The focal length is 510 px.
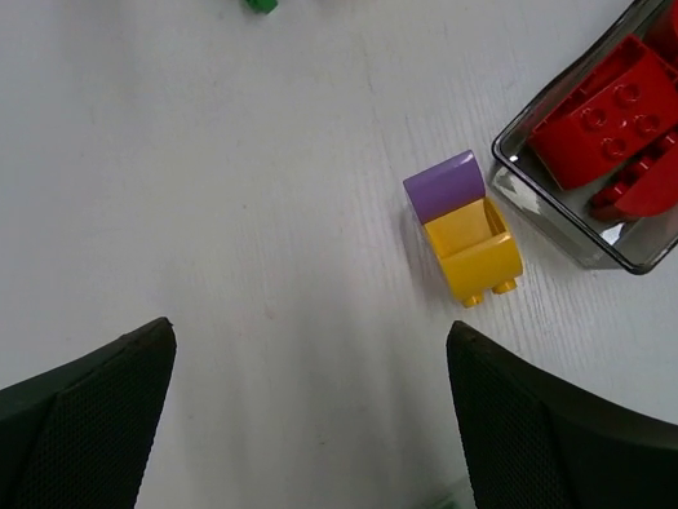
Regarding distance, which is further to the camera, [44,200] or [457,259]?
[44,200]

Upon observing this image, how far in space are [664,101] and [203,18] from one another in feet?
0.829

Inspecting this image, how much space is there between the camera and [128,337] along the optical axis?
0.125 m

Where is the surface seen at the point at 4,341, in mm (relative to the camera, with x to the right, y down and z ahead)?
(-218, 57, 320)

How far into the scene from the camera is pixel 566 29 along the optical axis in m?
0.274

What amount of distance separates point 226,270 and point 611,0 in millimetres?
255

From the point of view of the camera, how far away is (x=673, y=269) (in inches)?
10.10

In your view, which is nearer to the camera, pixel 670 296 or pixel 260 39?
pixel 670 296

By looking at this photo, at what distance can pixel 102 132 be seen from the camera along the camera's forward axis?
1.042 ft

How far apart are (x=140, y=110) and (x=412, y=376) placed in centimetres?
22.9

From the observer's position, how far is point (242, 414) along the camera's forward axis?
29.0 centimetres

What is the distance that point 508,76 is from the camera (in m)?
0.277

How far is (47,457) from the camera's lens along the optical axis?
0.270 ft

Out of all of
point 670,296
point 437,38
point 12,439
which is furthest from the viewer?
point 437,38

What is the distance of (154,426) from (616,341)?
23.0cm

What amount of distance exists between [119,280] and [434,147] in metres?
0.204

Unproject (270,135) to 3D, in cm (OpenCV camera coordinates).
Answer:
(-4.0, -7.0, 29.8)

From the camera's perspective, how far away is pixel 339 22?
29.6 cm

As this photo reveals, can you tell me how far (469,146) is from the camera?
27.9 centimetres

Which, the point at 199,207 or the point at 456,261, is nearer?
the point at 456,261

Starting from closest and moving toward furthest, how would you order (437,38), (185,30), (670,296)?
(670,296)
(437,38)
(185,30)

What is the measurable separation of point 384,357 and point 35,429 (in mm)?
215

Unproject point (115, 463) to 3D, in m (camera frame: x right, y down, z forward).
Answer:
(-0.049, 0.046, 0.108)
